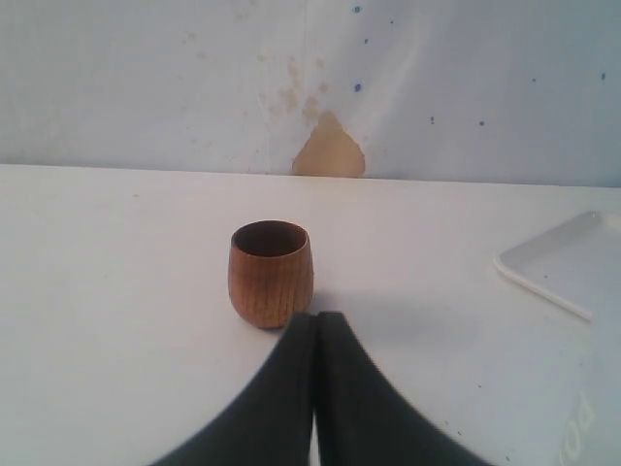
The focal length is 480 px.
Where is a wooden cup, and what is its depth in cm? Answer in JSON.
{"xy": [273, 301], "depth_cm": 38.3}
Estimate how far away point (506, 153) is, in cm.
70.1
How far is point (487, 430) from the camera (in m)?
0.327
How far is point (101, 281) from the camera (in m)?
0.465
